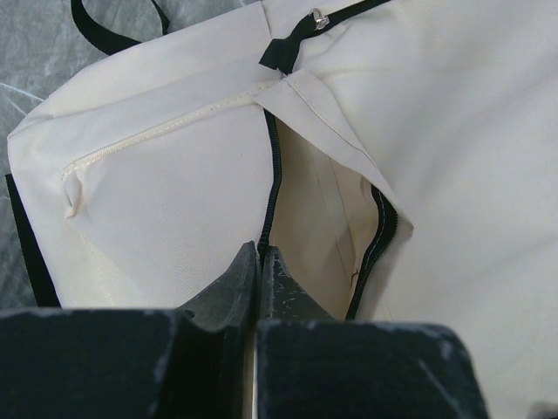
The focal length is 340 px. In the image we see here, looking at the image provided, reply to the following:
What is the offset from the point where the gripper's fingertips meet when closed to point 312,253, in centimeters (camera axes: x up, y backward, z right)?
(-0.9, -7.0, 2.8)

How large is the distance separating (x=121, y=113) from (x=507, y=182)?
0.844 feet

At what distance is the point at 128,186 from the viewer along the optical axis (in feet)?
0.735

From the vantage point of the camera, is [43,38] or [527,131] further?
[43,38]

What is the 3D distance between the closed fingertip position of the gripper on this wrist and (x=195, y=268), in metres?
0.079

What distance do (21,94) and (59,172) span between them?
0.143 m

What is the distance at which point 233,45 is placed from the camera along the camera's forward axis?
23.0 centimetres

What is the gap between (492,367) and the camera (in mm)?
214

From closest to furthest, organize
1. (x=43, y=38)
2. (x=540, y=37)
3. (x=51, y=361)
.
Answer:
(x=51, y=361) → (x=540, y=37) → (x=43, y=38)

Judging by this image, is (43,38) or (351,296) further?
(43,38)

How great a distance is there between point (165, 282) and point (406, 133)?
0.184m

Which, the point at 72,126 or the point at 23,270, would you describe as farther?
the point at 23,270

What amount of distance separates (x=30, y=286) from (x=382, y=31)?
36.7 cm

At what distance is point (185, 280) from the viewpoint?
21.2cm

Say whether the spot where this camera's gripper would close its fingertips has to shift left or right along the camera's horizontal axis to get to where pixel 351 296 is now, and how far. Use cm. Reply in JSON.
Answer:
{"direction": "right", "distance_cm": 5.4}

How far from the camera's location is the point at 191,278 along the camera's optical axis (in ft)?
0.694

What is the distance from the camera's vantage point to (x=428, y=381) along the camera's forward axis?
0.099 feet

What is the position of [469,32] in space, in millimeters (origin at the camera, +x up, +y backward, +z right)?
(115, -216, 123)

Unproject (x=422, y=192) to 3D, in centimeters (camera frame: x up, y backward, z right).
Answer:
(1.3, -22.3, 9.5)

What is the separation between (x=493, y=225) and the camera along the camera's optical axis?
0.710 feet

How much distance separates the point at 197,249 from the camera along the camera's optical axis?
21.2 centimetres

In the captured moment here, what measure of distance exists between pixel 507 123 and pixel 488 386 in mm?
167

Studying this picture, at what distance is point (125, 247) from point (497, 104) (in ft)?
0.838

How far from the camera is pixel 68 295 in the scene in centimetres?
22.9

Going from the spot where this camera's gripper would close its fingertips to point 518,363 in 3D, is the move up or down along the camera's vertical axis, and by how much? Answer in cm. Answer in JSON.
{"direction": "down", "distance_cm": 7.8}

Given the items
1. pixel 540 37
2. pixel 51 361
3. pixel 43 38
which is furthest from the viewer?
pixel 43 38

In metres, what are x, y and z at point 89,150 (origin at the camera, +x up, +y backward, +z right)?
(0.041, -0.227, -0.126)
